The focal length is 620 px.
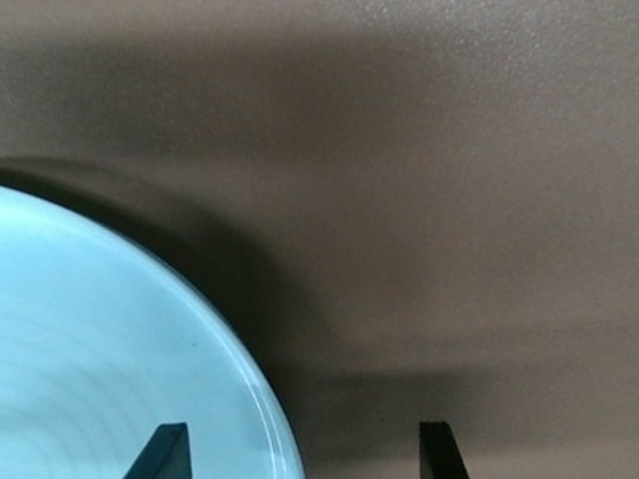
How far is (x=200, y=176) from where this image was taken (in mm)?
160

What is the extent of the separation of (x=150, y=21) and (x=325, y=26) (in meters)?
0.042

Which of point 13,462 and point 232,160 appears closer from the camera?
point 232,160

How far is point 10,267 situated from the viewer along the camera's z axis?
16.8cm

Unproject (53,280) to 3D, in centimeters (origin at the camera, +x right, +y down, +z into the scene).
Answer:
(-7.1, 1.1, 16.8)

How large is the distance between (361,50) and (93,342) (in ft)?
0.350

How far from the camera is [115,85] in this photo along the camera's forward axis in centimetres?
15.5

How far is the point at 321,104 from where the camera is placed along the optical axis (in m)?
0.153

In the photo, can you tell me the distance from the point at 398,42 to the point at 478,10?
2.0 cm

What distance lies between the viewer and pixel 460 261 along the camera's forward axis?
0.529 ft

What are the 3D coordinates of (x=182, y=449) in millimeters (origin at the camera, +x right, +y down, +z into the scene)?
(-33, 51, 153)

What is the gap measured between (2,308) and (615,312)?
0.544 ft

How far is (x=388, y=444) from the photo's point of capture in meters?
0.178

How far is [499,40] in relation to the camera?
14.5 centimetres

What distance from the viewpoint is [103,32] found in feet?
0.495

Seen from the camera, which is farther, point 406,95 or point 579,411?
point 579,411

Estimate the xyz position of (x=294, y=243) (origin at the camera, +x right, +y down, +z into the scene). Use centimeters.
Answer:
(-0.6, 0.1, 16.3)

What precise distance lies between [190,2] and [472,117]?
2.89 inches

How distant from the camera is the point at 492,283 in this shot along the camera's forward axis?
0.532 feet

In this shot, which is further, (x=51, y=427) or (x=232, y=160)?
(x=51, y=427)

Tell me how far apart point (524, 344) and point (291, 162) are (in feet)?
0.261
